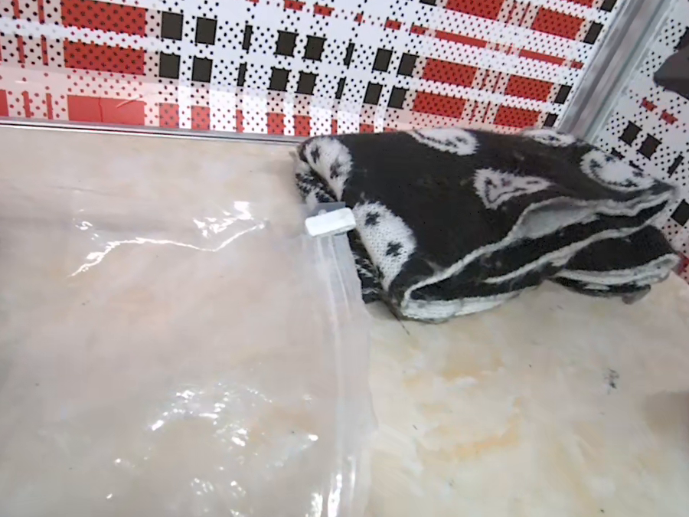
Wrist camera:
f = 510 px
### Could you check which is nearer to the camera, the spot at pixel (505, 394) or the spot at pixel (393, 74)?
The spot at pixel (505, 394).

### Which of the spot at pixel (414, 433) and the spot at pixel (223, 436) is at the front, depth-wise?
The spot at pixel (223, 436).

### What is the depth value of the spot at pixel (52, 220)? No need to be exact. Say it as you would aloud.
Thirty-four centimetres.

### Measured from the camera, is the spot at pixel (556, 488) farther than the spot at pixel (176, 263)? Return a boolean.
False

